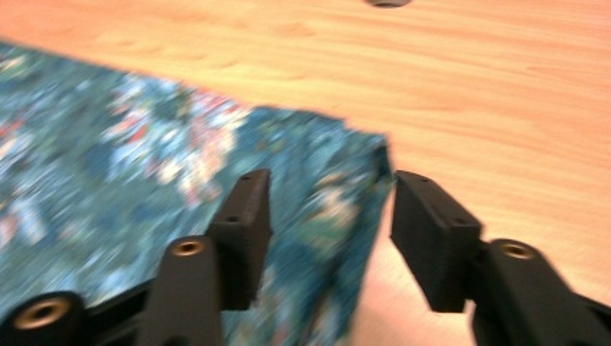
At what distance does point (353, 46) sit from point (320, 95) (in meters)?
0.069

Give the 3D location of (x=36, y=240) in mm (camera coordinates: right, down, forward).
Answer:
(-148, 37, 172)

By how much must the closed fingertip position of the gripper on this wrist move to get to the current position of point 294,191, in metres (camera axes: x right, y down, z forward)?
(-0.014, 0.003, 0.057)

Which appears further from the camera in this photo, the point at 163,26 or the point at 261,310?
the point at 163,26

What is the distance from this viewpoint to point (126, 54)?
0.294 metres

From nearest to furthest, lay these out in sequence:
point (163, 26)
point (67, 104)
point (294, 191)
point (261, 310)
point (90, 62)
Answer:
point (261, 310) < point (294, 191) < point (67, 104) < point (90, 62) < point (163, 26)

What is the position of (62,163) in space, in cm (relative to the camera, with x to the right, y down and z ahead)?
(-15.9, -0.6, 20.3)

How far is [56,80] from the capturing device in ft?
0.876

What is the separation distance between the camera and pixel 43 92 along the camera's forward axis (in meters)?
0.255

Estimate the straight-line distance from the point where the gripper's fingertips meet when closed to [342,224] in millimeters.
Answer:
43

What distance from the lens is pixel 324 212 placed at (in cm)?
15.4

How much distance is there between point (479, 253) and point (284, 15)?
306 millimetres

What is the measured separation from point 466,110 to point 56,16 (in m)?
0.444

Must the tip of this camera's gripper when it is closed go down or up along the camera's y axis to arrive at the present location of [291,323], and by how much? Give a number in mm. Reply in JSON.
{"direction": "down", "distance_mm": 56}

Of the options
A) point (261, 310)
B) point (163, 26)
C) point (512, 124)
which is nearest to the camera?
point (261, 310)

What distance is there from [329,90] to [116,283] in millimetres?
179

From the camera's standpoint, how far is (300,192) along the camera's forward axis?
0.167 metres

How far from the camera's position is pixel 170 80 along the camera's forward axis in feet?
0.845

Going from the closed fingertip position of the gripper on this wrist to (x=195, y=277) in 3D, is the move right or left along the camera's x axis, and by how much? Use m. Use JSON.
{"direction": "left", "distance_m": 0.030}

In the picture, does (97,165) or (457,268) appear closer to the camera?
(457,268)

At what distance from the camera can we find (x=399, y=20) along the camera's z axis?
28.6cm

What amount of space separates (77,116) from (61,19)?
0.677 feet

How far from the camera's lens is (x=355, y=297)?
0.141 m

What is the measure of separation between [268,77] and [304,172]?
111mm

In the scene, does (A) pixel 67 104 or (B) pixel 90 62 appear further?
(B) pixel 90 62

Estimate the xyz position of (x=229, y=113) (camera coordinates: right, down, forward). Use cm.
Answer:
(-5.2, -4.2, 21.9)

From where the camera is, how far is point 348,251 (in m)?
0.152
